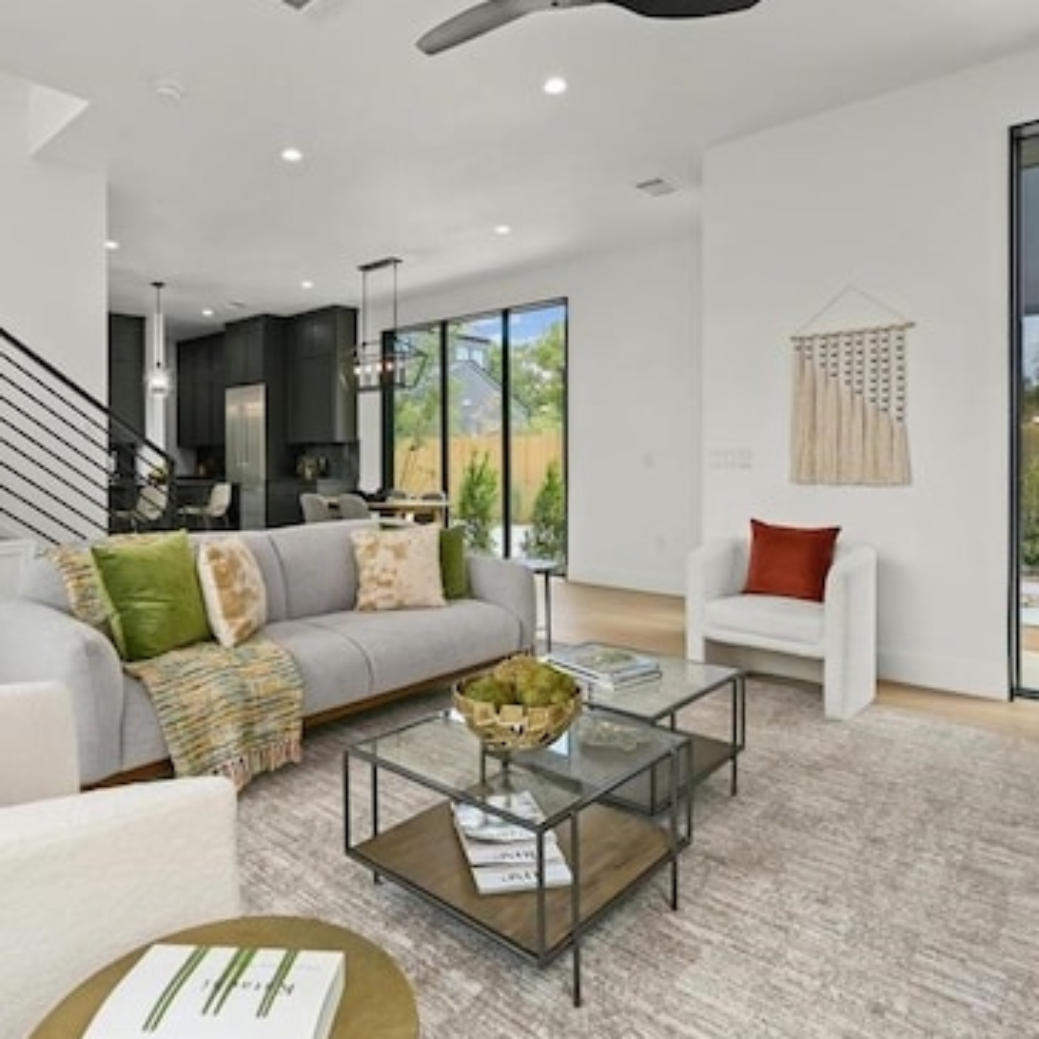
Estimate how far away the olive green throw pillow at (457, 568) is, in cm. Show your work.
Edges: (450, 528), (458, 600)
Real size ~ 37.6 cm
Apparent size = sqrt((458 - 450)**2 + (600 - 528)**2) = 72 px
Focal length ~ 770 px
Distance = focal length * real size / apparent size = 770 * 37.6 / 72 = 402.1 cm
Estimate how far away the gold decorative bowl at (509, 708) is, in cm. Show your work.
Edges: (452, 700), (582, 700)
Real size ~ 32.3 cm
Apparent size = 582 - 452 = 130 px
Distance = focal length * real size / apparent size = 770 * 32.3 / 130 = 191.3 cm
